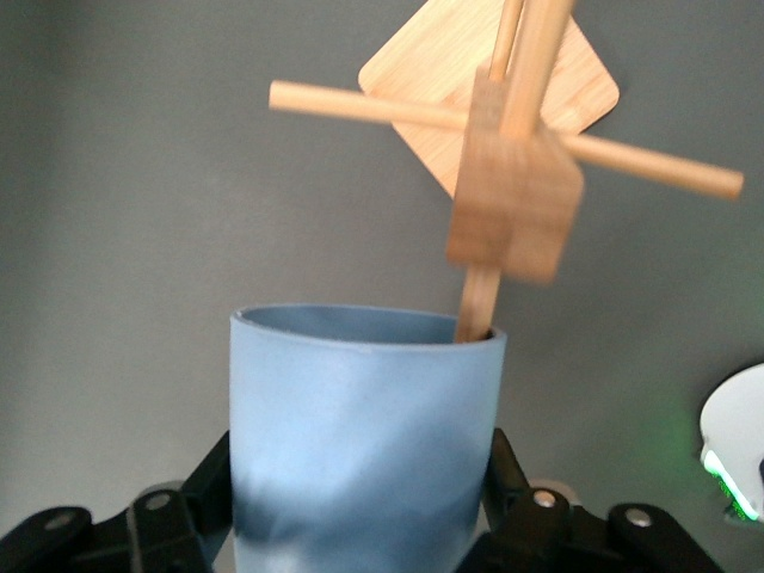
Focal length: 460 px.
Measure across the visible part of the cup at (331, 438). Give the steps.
Physical size ≈ 6.8 cm
Edges: (230, 438), (491, 438)
Apparent size = 491 - 230 = 261 px
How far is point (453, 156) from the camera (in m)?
0.42
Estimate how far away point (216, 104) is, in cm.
44.1
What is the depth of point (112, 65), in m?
0.44
